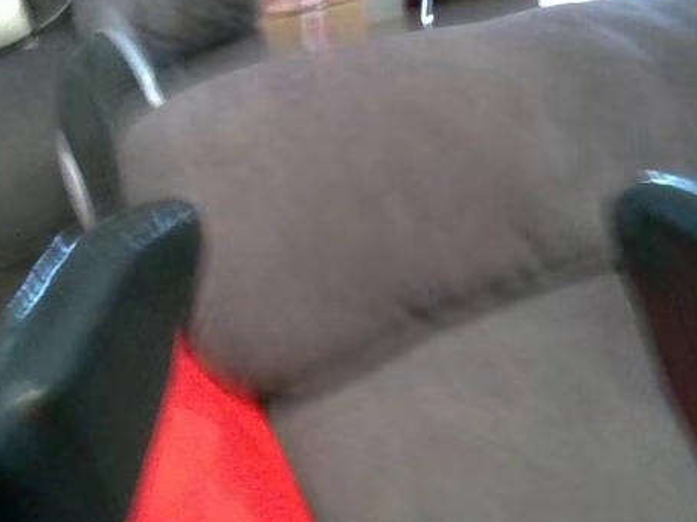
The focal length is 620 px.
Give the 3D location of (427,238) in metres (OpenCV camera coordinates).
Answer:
(0.054, -0.015, 0.424)

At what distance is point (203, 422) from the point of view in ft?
1.205

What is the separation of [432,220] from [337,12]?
874mm

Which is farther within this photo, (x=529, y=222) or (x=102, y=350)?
(x=529, y=222)

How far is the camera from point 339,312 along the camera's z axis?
40.7cm

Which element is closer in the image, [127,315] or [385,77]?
[127,315]

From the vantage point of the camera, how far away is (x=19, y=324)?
0.062 m

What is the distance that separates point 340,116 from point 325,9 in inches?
31.70

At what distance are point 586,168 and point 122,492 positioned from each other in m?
0.455

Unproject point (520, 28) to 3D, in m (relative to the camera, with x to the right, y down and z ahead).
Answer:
(0.151, -0.204, 0.538)

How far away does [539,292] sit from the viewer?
45.8cm

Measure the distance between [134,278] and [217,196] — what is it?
347 mm

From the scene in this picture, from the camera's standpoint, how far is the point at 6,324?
6.2cm

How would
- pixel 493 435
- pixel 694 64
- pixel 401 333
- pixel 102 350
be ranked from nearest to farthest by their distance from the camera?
pixel 102 350 < pixel 493 435 < pixel 401 333 < pixel 694 64

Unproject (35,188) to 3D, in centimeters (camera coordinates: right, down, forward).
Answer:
(-45.1, -10.5, 87.1)

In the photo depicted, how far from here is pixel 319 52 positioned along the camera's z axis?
514mm

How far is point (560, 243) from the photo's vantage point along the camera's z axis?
45.8 centimetres

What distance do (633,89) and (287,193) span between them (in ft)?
0.991

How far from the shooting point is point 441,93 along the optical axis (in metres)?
0.464

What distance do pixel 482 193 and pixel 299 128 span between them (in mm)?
138

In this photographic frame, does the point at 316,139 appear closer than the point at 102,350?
No

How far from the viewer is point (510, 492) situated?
1.104 ft

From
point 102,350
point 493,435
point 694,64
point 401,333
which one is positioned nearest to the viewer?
point 102,350
